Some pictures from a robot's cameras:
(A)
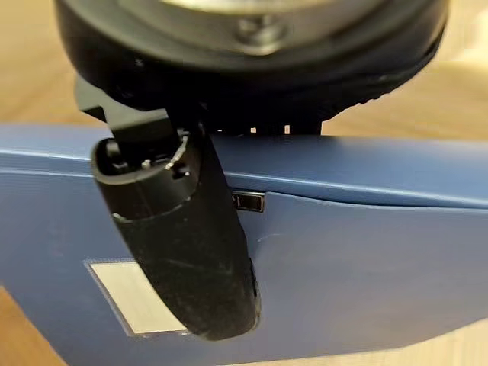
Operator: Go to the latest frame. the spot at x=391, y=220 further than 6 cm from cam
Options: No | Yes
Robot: Yes
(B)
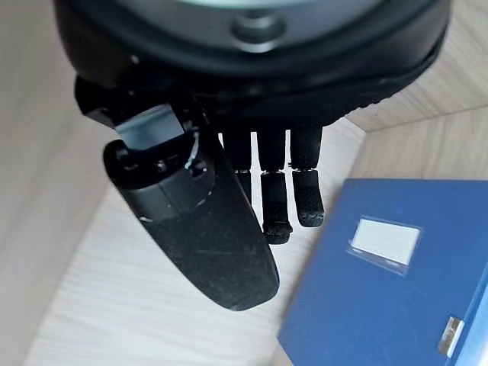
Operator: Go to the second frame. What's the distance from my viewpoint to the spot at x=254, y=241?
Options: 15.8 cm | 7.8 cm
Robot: 7.8 cm
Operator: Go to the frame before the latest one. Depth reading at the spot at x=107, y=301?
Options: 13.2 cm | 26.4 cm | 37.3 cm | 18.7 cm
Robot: 13.2 cm
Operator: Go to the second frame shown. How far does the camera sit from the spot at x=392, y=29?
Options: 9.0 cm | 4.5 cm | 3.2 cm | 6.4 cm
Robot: 4.5 cm
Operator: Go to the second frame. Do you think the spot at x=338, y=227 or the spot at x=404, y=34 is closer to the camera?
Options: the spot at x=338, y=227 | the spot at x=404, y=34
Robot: the spot at x=404, y=34
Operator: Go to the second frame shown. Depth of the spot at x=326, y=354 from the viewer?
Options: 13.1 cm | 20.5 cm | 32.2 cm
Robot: 32.2 cm
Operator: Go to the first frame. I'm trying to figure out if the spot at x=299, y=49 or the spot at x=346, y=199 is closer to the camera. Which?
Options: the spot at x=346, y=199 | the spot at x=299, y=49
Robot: the spot at x=299, y=49
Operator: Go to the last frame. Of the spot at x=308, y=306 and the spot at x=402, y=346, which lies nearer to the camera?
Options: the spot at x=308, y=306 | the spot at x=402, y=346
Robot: the spot at x=402, y=346
